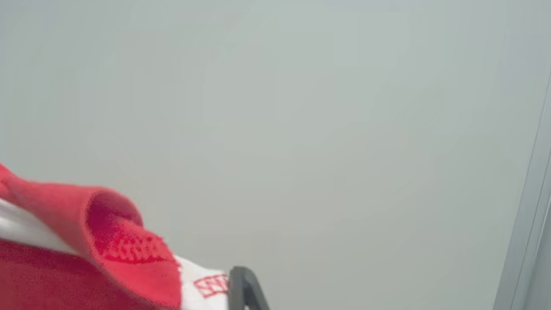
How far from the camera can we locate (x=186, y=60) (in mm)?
471

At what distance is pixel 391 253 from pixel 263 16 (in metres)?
0.264

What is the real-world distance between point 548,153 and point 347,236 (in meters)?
0.198

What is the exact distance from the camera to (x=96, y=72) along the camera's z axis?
487 millimetres

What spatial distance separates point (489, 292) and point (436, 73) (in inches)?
8.55

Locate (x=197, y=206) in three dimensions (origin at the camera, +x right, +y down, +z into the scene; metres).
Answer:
(-0.086, 0.056, 0.456)

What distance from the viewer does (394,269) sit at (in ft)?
1.400

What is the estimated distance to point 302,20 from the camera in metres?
0.438

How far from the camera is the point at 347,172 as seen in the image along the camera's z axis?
1.422ft

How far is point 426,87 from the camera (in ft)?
1.399

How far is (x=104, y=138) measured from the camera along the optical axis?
1.569 ft

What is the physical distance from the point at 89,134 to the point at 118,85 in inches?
2.59

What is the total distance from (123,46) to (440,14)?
1.045ft

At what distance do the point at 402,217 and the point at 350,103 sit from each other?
0.398ft

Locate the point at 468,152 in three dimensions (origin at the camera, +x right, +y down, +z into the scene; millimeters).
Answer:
(178, 1, 428)

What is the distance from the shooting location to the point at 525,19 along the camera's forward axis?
434mm

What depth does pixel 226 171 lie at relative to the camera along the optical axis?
0.457m

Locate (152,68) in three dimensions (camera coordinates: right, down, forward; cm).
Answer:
(-13.6, -9.4, 47.7)
